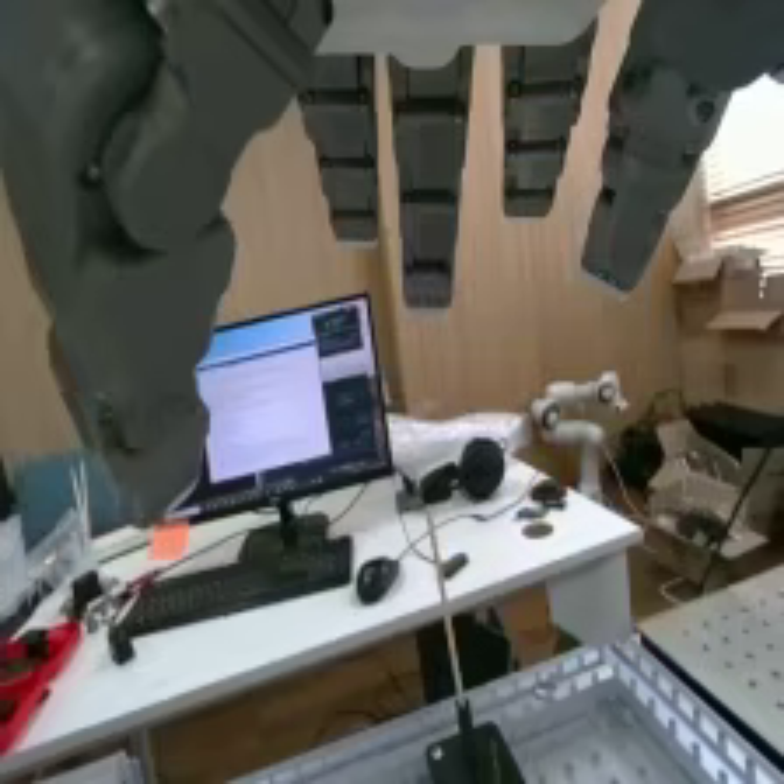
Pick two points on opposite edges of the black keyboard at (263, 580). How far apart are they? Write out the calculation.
Real size ≈ 42.3 cm
Opposite edges: (132, 612), (350, 560)
Size in the image = √((350 − 132)² + (612 − 560)²) = 224 px
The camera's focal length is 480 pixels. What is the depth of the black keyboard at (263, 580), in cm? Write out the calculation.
Distance = focal length × real size / size in the image = 480 × 42.3 / 224 = 90.6 cm
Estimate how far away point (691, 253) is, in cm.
303.0
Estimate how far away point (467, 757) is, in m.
0.408
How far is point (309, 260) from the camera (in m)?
2.605
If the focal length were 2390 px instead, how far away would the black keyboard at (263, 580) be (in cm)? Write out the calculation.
Distance = focal length × real size / size in the image = 2390 × 42.3 / 224 = 451.3 cm
